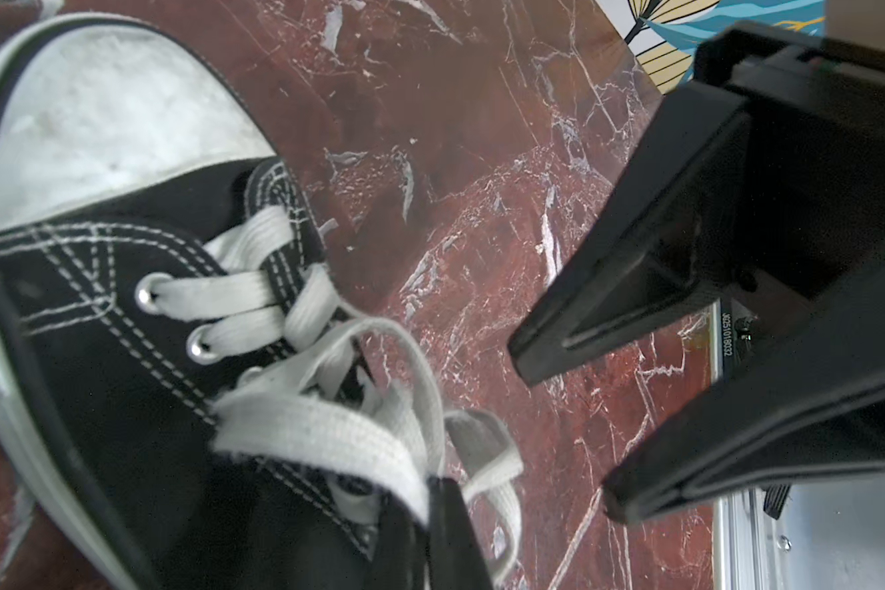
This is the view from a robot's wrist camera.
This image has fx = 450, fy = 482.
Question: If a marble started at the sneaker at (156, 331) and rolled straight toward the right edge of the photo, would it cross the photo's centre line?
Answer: Yes

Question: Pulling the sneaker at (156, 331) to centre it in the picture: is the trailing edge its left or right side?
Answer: Left

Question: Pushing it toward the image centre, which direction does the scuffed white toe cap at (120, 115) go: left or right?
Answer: Right

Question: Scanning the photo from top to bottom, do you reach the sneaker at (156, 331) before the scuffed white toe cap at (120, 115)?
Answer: No

